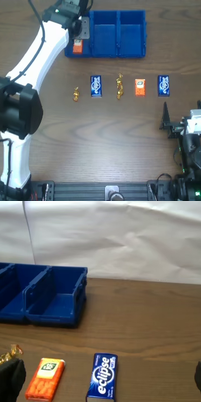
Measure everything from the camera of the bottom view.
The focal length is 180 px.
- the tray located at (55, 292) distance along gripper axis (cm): 37
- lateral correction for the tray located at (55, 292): left
